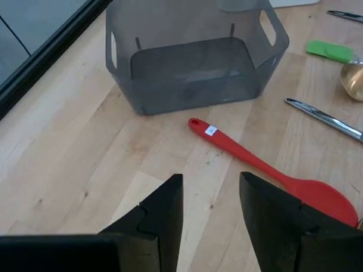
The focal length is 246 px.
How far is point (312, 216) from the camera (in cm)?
6.6
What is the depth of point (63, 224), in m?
0.26
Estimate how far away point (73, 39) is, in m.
0.39
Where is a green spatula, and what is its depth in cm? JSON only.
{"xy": [330, 51], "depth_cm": 34.9}
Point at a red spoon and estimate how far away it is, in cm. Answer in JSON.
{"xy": [267, 166], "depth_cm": 26.2}
